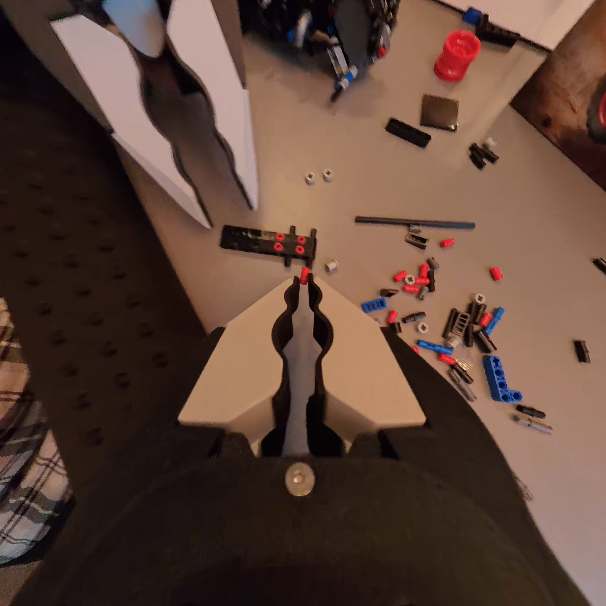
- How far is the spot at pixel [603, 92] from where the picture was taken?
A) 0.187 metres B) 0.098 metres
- A
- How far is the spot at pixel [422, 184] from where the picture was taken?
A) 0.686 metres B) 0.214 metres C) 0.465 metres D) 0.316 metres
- B
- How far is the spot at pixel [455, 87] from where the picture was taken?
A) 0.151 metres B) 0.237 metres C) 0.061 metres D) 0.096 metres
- B
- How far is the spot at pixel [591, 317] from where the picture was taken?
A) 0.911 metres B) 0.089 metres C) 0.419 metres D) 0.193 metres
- D
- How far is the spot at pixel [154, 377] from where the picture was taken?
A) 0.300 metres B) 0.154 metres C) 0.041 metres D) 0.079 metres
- B
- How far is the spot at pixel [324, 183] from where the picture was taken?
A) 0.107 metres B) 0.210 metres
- B
